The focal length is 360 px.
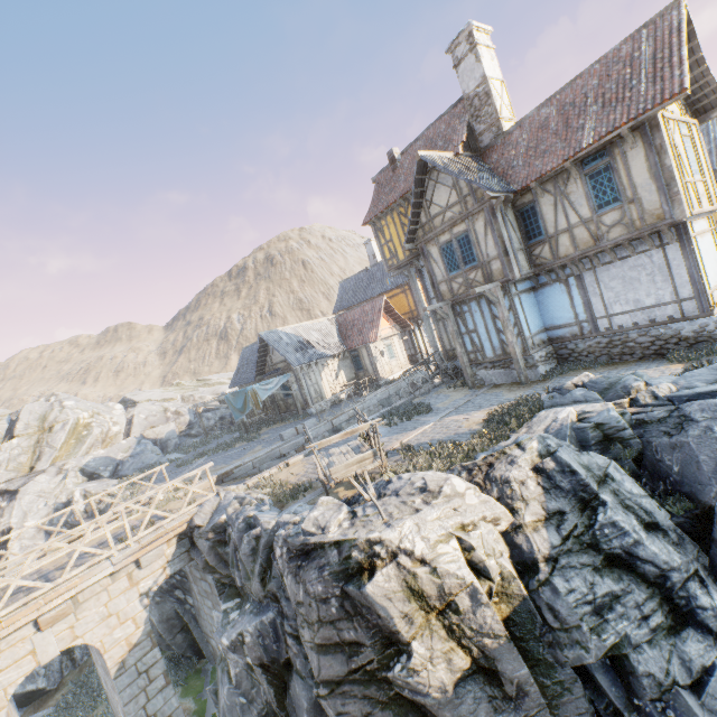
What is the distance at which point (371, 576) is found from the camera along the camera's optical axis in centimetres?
617

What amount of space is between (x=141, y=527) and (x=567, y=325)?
16.1m

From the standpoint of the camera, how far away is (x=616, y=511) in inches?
254

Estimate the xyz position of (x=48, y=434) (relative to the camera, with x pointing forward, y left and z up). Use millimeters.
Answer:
(25703, 22209, -5422)

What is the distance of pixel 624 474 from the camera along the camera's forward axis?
727 centimetres

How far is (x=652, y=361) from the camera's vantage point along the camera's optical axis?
38.0 ft

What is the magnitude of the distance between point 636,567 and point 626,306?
9.35 meters

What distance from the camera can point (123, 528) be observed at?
40.5 ft

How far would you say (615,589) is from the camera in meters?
5.82

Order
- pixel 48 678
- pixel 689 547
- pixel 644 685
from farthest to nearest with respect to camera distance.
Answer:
pixel 48 678 > pixel 689 547 > pixel 644 685

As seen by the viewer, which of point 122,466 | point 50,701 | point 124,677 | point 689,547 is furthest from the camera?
point 122,466

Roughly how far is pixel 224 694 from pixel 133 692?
300 cm

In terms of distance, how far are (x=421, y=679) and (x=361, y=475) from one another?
439cm

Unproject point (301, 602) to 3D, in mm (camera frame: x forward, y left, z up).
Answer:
(7152, 1129, -4861)

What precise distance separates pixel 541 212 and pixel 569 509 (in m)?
10.7

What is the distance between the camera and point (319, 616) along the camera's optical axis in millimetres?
6773

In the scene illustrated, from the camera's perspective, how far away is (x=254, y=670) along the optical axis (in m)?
8.35

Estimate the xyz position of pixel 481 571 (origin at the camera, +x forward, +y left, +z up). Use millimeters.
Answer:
(6113, -2092, -3639)

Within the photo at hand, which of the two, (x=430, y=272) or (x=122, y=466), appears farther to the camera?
(x=122, y=466)

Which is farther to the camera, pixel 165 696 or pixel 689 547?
pixel 165 696

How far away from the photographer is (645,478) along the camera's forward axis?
7.68m

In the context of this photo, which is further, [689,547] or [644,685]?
[689,547]

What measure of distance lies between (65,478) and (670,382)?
101 feet
